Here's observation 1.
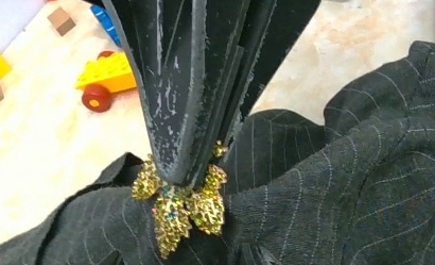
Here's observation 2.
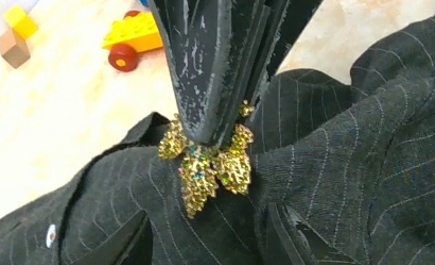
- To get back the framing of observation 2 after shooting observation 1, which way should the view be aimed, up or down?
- down
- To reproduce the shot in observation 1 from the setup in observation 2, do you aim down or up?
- up
